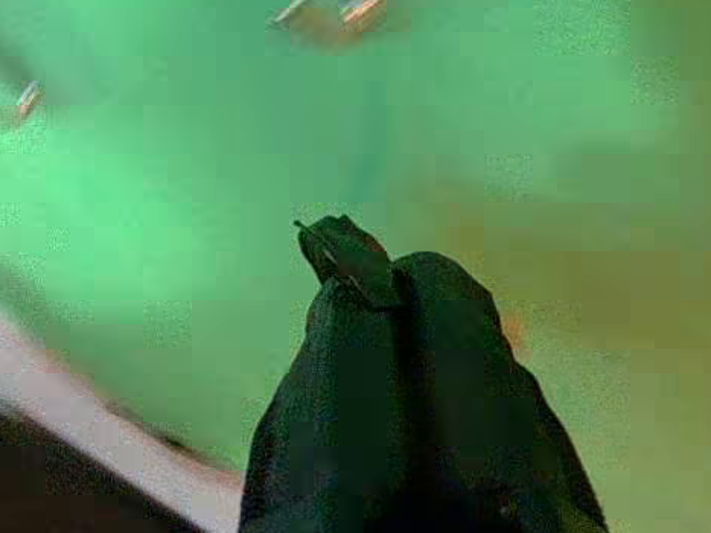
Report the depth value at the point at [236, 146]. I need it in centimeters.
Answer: 12.2 centimeters.
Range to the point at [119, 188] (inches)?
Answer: 6.2 inches.
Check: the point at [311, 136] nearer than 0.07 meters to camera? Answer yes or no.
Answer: No.
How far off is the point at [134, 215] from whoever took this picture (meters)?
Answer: 0.166 meters.
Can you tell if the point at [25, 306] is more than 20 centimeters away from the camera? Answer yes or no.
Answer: Yes.
